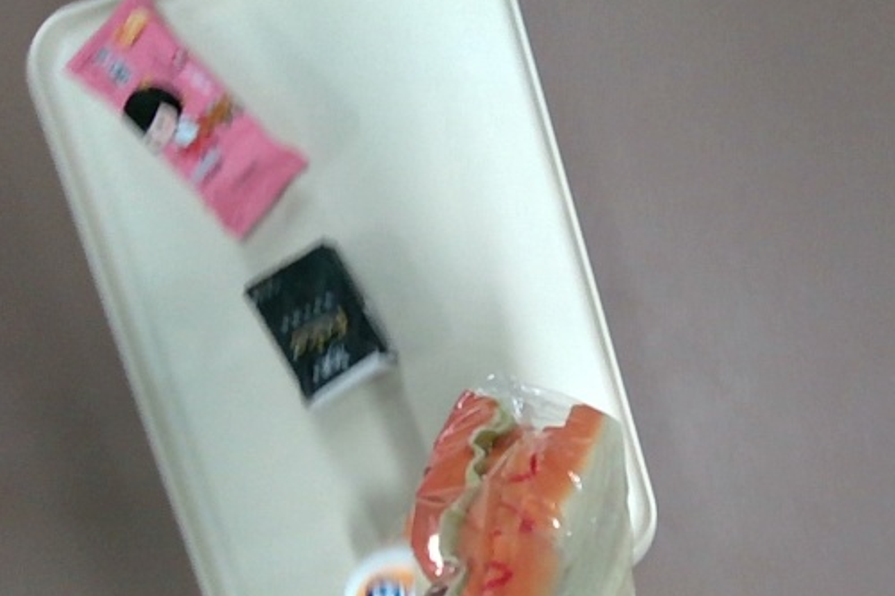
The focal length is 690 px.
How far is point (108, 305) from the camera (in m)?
0.392
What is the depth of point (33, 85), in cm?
37.9
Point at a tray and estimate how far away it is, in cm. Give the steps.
Location: (389, 67)
Opposite edges: (120, 349), (573, 214)
Apparent size = √((573 - 120)² + (349 - 214)²) = 473 px
Physical size ≈ 27.0 cm
Depth = focal length · physical size / apparent size = 690 · 27.0 / 473 = 39.4 cm
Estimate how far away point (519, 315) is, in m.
0.386
